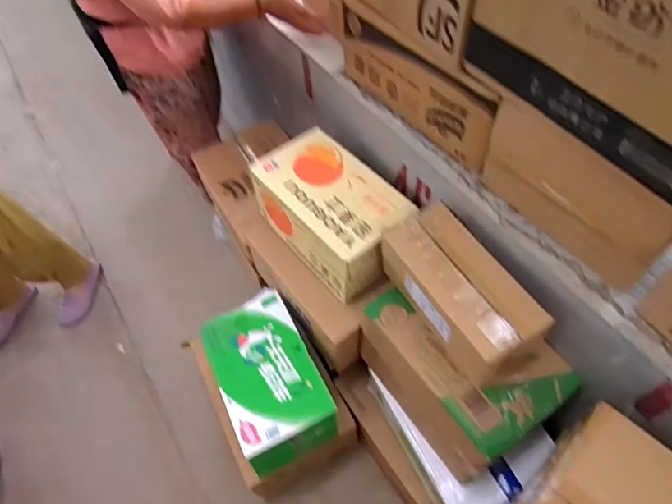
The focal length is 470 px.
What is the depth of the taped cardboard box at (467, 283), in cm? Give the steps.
Endpoints: (395, 224), (520, 356)
True size ≈ 33.4 cm
Size in the image = sqrt((520 - 395)^2 + (356 - 224)^2) = 182 px
Depth = focal length * true size / size in the image = 470 * 33.4 / 182 = 86.3 cm
